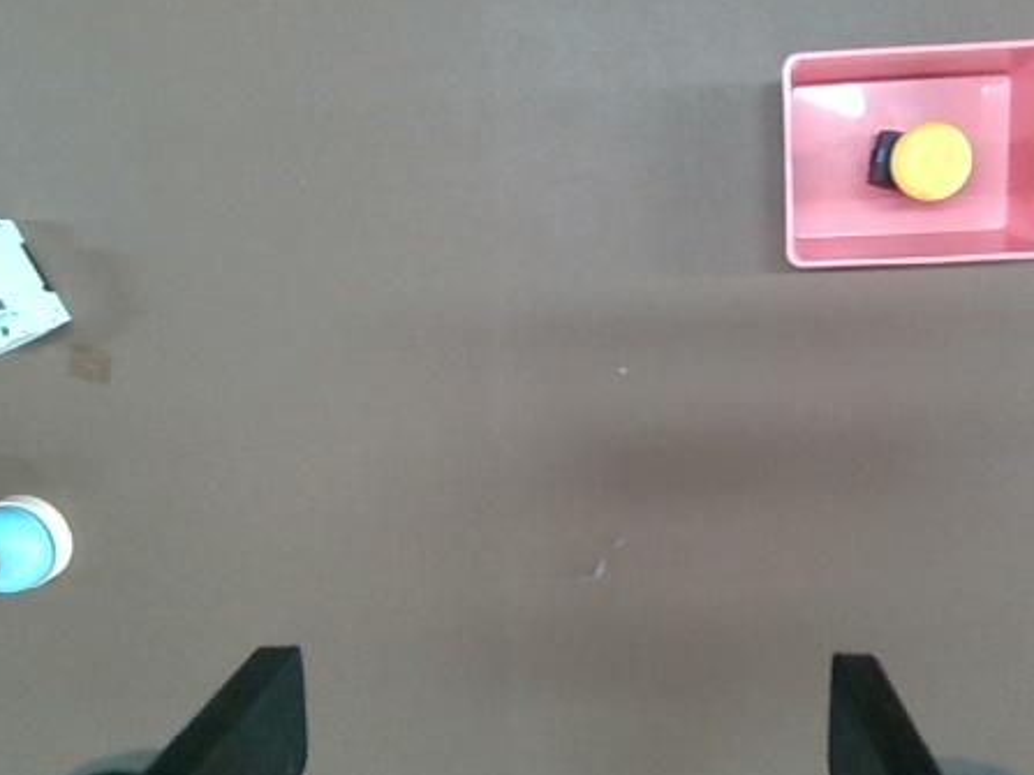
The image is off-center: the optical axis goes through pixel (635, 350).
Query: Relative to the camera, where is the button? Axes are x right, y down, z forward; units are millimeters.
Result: (149, -94, 447)
